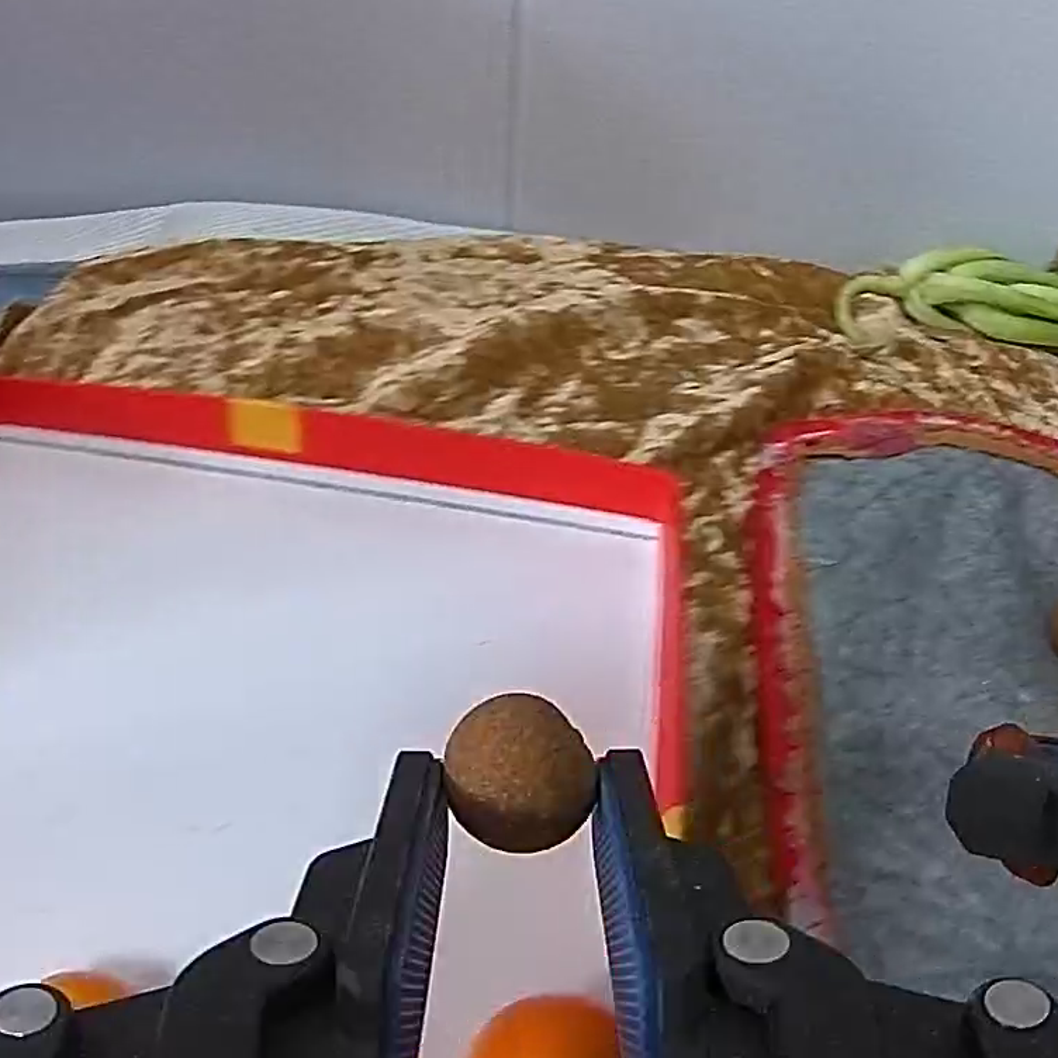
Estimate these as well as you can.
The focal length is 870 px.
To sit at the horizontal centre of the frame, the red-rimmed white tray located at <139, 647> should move right.
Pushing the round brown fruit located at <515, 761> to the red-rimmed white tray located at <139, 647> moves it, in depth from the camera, farther
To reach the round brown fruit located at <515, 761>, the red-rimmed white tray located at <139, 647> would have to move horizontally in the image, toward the right.
